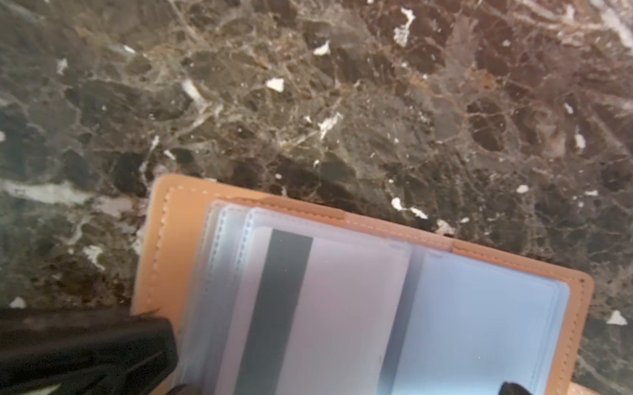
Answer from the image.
- Could you estimate how far the spot at column 586, row 244 is from the camera?
[A] 0.027 metres
[B] 0.121 metres
[C] 0.255 metres
[D] 0.058 metres
- [B] 0.121 metres
- Taking 0.05 metres as the threshold, is the spot at column 427, row 269 beyond it from the camera?
[A] No
[B] Yes
- [B] Yes
- What's the camera depth reading for the spot at column 207, row 150?
[A] 0.224 metres
[B] 0.121 metres
- [B] 0.121 metres
